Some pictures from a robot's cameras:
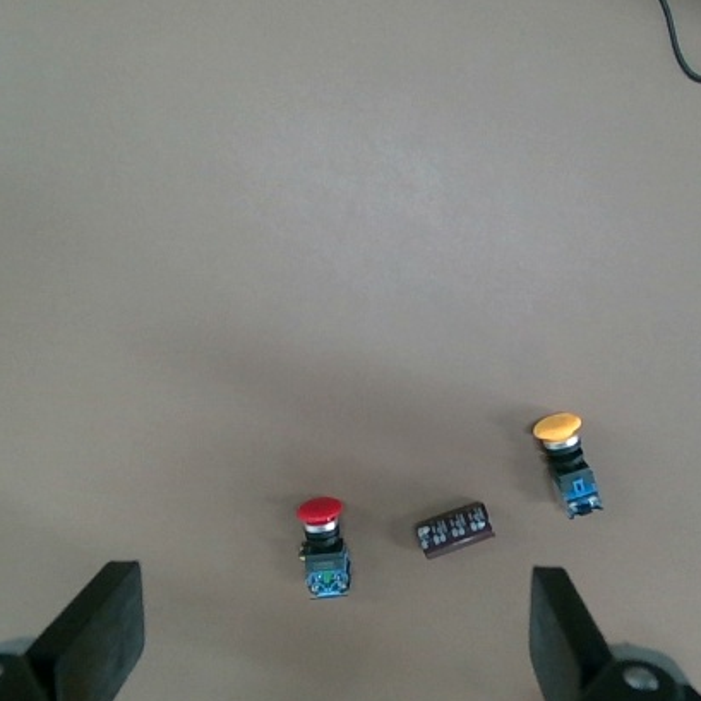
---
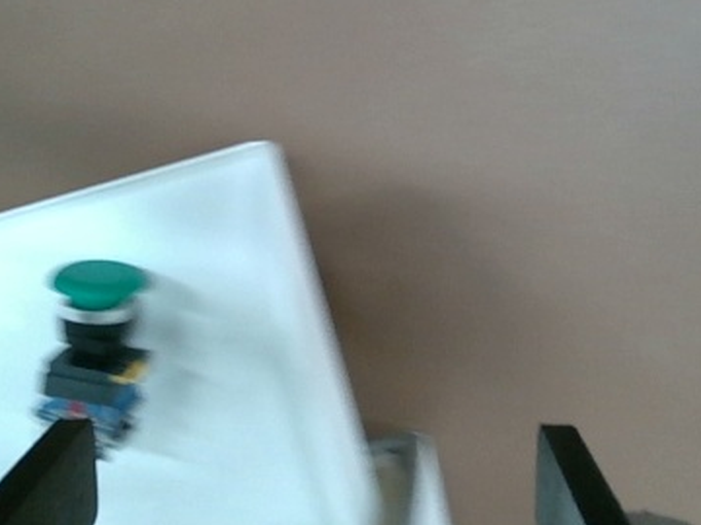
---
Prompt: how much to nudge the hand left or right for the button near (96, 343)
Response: 11.2 cm left, roughly.

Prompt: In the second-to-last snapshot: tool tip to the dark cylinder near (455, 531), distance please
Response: Approximately 40.7 cm.

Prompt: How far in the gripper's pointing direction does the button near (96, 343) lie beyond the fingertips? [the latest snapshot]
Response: The button near (96, 343) is 17.2 cm ahead.

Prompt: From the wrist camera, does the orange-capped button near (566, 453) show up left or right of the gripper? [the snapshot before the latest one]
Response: I'm going with right.

